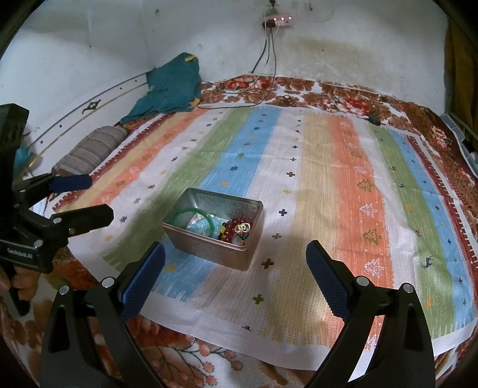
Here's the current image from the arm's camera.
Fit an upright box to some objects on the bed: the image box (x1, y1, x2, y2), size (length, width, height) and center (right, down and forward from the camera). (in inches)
metal rectangular tin: [163, 188, 263, 271]; [6.5, 4.2, 2.4]; [-1.8, 2.1, 11.8] in

